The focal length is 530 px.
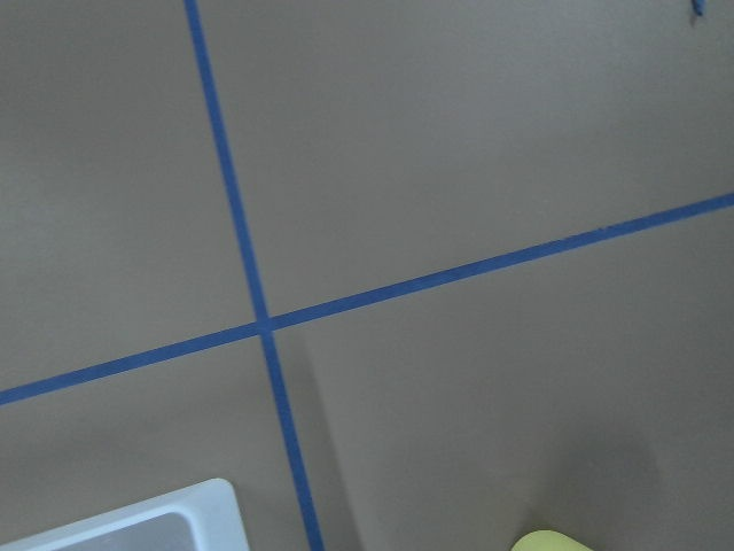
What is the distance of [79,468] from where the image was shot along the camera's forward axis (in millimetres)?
323

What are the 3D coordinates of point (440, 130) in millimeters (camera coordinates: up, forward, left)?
(94, 336, -46)

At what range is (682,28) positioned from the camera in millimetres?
343

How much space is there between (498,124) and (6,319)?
1.075 ft

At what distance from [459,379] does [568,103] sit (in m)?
0.19

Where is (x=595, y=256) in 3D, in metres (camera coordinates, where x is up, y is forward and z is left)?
(0.014, 0.336, -0.144)

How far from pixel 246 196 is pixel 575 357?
228 mm

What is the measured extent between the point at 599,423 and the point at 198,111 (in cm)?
31.6

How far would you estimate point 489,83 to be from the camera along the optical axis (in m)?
0.34

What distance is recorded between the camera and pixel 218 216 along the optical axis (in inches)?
13.01

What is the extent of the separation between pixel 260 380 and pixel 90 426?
10.7cm

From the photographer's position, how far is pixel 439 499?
1.077ft

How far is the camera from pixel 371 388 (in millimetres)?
329

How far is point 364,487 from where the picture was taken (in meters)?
0.33

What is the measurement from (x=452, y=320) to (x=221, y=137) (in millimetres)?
183

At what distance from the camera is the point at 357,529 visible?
32.6cm

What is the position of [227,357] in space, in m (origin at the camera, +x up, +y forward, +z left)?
(-0.048, 0.328, 0.086)

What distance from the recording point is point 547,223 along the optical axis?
0.34m
